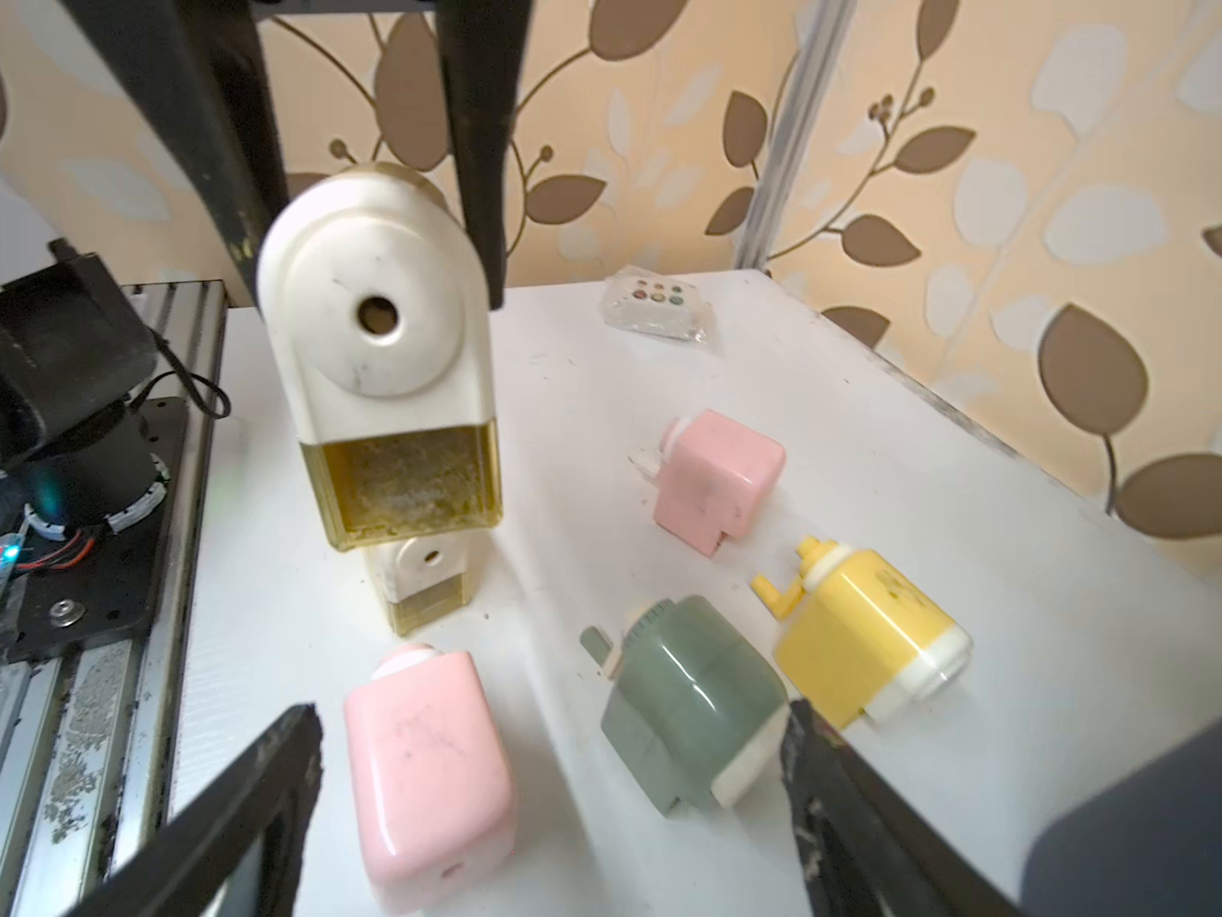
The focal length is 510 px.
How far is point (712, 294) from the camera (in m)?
0.700
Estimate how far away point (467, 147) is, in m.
0.121
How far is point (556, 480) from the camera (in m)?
0.407
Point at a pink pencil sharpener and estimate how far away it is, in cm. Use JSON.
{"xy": [430, 766], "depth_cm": 18.5}
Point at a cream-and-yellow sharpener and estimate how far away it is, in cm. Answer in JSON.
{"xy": [873, 647], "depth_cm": 25.6}
